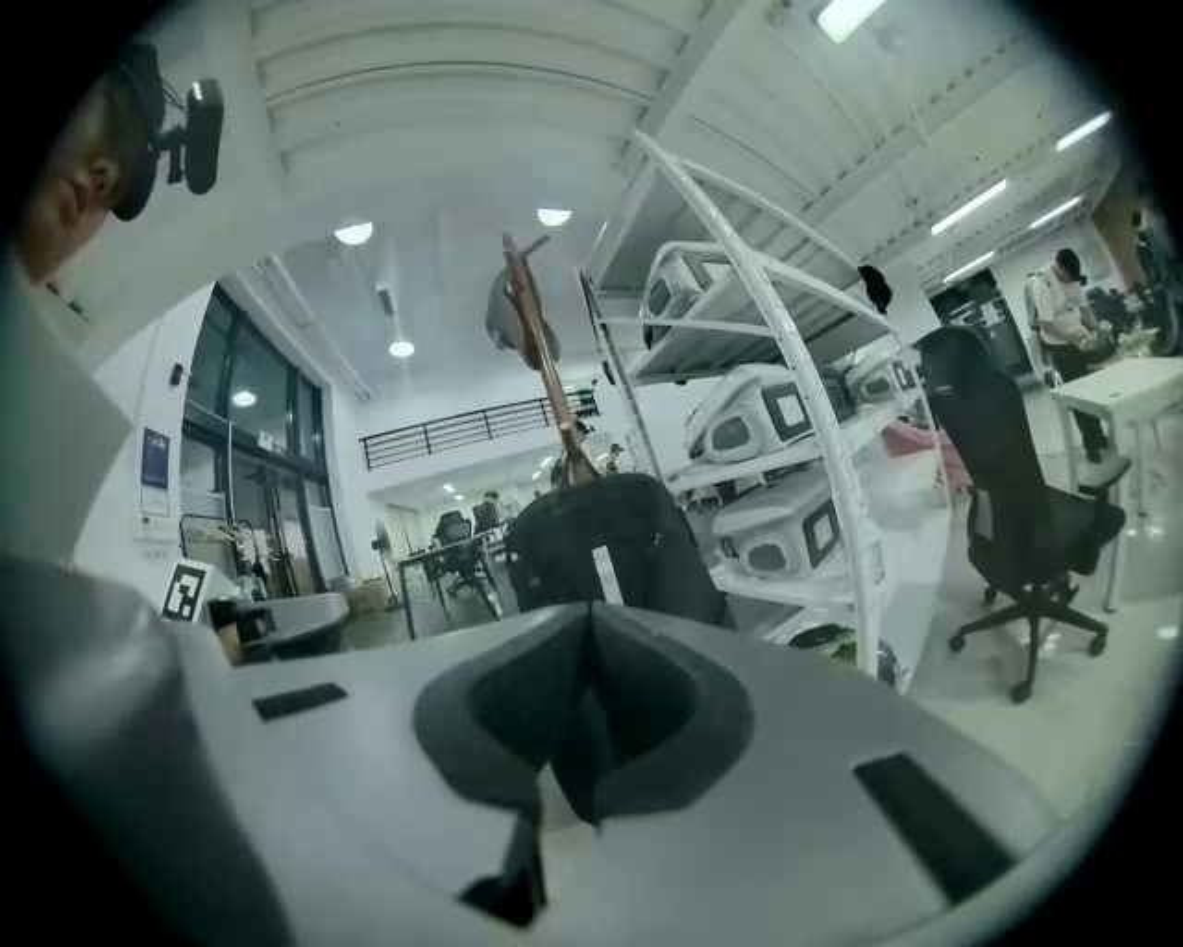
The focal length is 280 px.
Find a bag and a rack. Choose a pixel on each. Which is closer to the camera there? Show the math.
Bag: at (625, 515), depth ≈ 39.9 cm
Rack: at (790, 304), depth ≈ 69.3 cm
Depths: 39.9 < 69.3
Closer: bag
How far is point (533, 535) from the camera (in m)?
0.374
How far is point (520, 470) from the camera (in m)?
6.069
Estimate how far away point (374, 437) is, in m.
5.209
